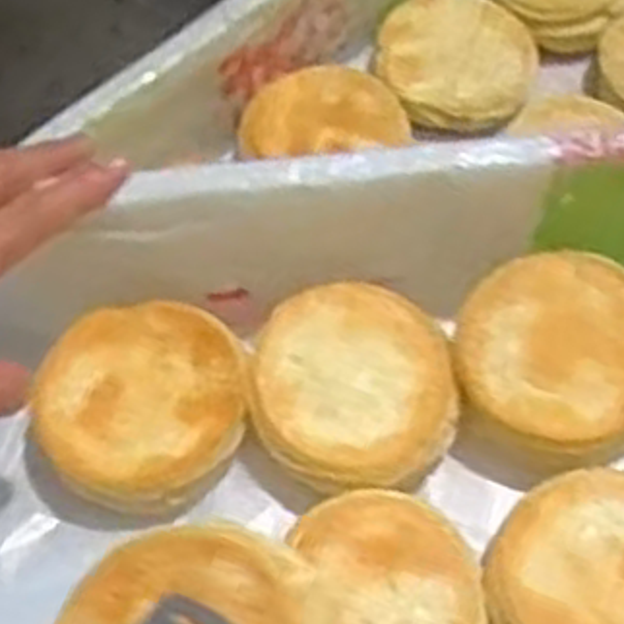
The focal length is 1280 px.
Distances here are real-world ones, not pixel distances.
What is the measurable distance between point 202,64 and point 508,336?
11.10 inches

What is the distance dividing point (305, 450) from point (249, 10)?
30.4 centimetres

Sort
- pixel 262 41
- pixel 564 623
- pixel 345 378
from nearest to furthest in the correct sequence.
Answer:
pixel 564 623
pixel 345 378
pixel 262 41

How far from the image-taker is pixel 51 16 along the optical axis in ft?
6.62

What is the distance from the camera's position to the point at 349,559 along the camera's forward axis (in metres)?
0.56

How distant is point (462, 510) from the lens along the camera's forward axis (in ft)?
2.02

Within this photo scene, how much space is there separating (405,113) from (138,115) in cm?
17.4

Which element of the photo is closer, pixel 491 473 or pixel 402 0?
pixel 491 473

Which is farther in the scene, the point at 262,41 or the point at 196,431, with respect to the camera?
the point at 262,41

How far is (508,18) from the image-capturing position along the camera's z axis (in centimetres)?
84.9

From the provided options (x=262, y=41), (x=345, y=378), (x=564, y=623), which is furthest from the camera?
(x=262, y=41)

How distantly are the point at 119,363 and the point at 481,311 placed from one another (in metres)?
0.17

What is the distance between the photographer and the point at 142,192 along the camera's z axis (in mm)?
573

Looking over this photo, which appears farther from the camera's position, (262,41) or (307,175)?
(262,41)

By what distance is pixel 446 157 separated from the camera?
568 mm

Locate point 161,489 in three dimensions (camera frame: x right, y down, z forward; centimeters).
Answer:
(-6.9, 8.2, 59.4)

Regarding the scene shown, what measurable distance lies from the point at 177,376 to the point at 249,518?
0.08 metres

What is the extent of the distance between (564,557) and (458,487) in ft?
0.27

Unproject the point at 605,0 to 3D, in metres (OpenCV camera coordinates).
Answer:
(0.192, -0.203, 0.839)

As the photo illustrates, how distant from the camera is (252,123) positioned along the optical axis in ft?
2.67

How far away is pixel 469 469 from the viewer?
24.60 inches

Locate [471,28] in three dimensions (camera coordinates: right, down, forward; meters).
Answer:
(0.104, -0.184, 0.840)

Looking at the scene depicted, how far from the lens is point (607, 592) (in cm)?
54.3
